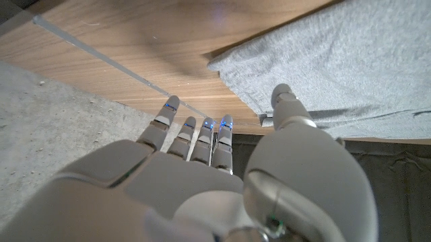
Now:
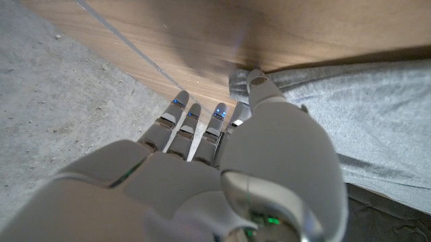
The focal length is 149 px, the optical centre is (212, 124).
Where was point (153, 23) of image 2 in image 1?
[142, 39]
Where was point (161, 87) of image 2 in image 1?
[152, 103]
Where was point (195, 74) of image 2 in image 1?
[185, 76]
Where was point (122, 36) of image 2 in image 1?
[111, 61]
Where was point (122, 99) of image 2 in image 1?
[116, 126]
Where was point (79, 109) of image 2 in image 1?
[77, 147]
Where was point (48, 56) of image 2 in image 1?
[36, 103]
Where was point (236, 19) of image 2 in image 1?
[215, 13]
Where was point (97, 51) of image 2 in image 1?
[83, 86]
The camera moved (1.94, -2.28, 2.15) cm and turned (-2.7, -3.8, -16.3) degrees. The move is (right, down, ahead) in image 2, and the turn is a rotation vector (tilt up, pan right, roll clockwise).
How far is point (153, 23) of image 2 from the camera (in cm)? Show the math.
Match in image 1: (142, 39)
Lens distortion: small, but non-square pixels can throw off triangulation
Depth by eye ≈ 14.5 cm
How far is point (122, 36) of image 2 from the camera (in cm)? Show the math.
Match in image 1: (111, 61)
Lens distortion: small, but non-square pixels can throw off triangulation
Depth by eye ≈ 20.1 cm
